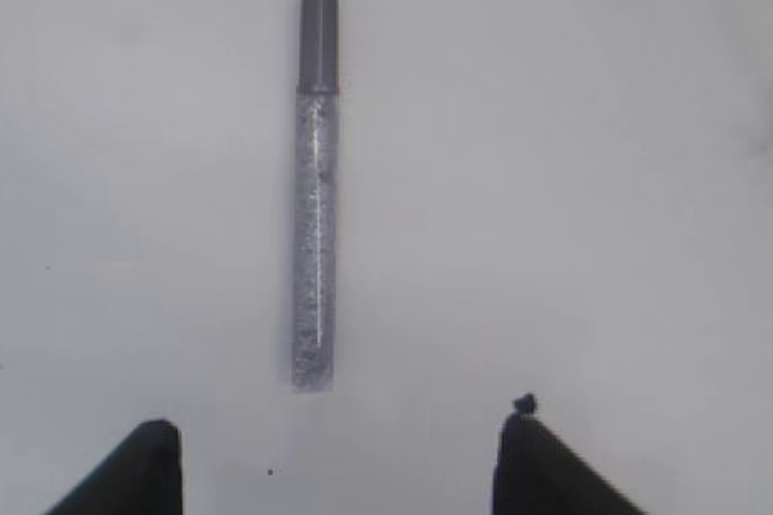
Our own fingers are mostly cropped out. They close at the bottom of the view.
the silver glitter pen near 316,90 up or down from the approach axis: Up.
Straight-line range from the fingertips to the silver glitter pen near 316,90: 16.5 centimetres.
